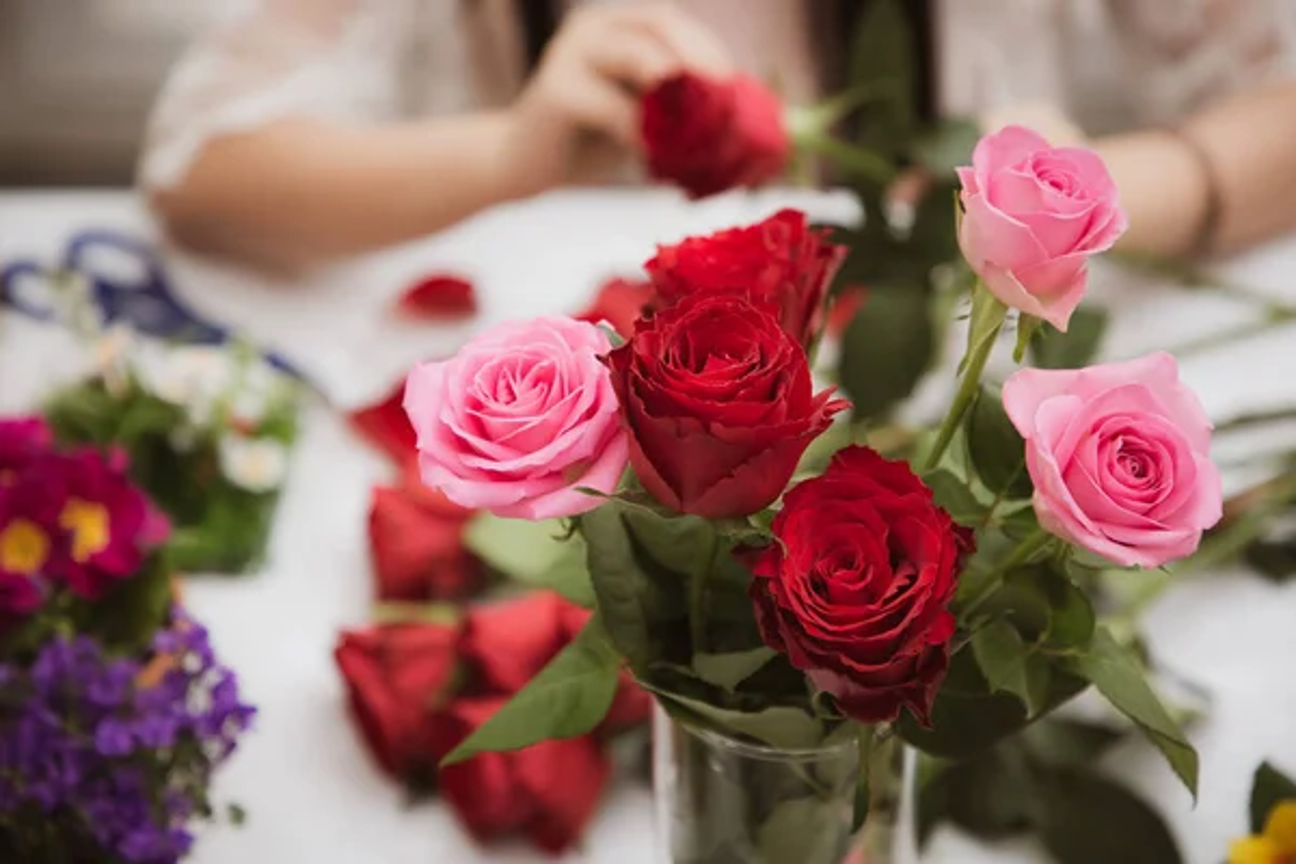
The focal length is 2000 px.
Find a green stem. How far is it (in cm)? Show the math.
Pixel: (700, 592)
Edges: (694, 653), (713, 530)
Size in pixels = sqrt((713 - 694)^2 + (653 - 530)^2) = 124 px
Real size: about 3.8 cm
Distance = focal length * real size / size in pixels = 2000 * 3.8 / 124 = 61.3 cm
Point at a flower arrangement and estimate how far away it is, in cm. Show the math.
Pixel: (852, 536)
Edges: (430, 484), (1215, 471)
Size in pixels = sqrt((1215 - 430)^2 + (484 - 471)^2) = 785 px
Real size: about 21.1 cm
Distance = focal length * real size / size in pixels = 2000 * 21.1 / 785 = 53.8 cm
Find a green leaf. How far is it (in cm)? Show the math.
Pixel: (554, 700)
Edges: (443, 765), (616, 653)
Size in pixels = sqrt((616 - 443)^2 + (765 - 653)^2) = 206 px
Real size: about 6.4 cm
Distance = focal length * real size / size in pixels = 2000 * 6.4 / 206 = 62.1 cm
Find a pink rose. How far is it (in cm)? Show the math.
Pixel: (1117, 459)
Edges: (1037, 370), (1195, 547)
Size in pixels = sqrt((1195 - 1037)^2 + (547 - 370)^2) = 237 px
Real size: about 6.3 cm
Distance = focal length * real size / size in pixels = 2000 * 6.3 / 237 = 53.2 cm
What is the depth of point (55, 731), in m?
0.71
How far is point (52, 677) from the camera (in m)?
0.72
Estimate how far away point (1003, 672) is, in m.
0.58
